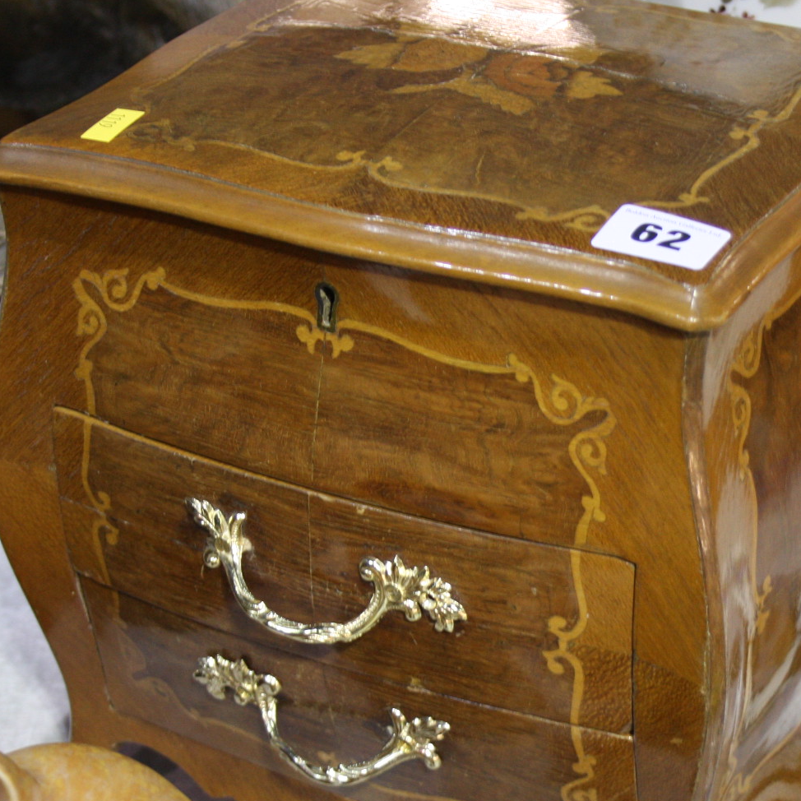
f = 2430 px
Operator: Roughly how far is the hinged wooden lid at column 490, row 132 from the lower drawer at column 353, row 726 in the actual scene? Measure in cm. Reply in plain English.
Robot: I'd say 22.1 centimeters.
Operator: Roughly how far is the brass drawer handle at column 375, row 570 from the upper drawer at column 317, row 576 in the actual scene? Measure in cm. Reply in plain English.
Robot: I'd say 2.9 centimeters.
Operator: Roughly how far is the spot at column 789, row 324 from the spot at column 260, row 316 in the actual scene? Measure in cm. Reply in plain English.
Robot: I'd say 17.8 centimeters.
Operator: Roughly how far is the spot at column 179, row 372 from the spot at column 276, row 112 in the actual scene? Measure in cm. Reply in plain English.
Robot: I'd say 9.6 centimeters.
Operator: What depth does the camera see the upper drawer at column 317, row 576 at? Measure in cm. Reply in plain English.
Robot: 84.0 centimeters.
